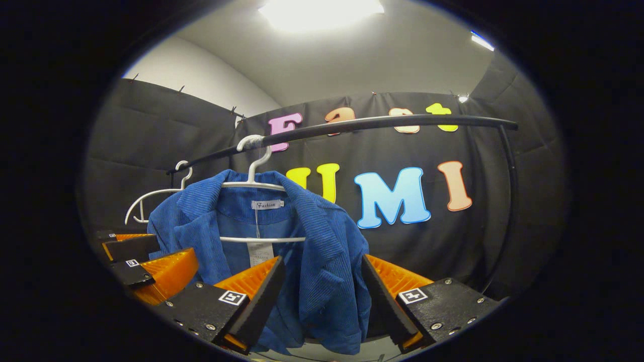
camera range to the spot at pixel (356, 259)	24.6 centimeters.
the black rail at (382, 122) distance to camera	18.1 centimeters.
point-to-point distance the spot at pixel (349, 103)–the black rail at (382, 122)	94.8 centimeters.
the spot at pixel (349, 103) camera distance	95.7 centimeters.
farthest of the spot at pixel (443, 162) and the spot at pixel (325, 238)	The spot at pixel (443, 162).
the spot at pixel (339, 173) or the spot at pixel (395, 124) farther away	The spot at pixel (339, 173).
